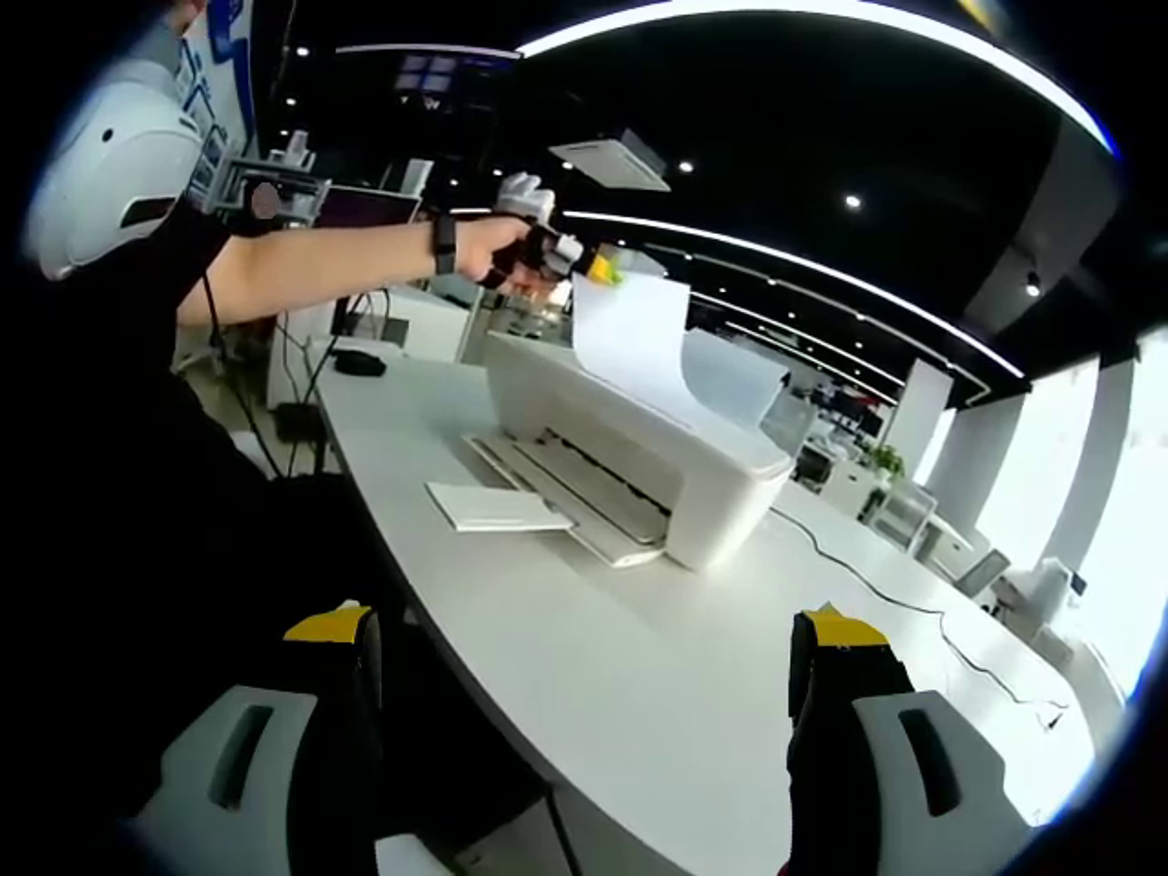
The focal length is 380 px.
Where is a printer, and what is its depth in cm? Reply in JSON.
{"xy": [650, 484], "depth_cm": 48.1}
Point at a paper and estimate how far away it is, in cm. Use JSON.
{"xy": [477, 510], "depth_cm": 28.7}
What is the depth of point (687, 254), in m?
4.532
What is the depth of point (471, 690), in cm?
20.3
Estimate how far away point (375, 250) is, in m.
0.320
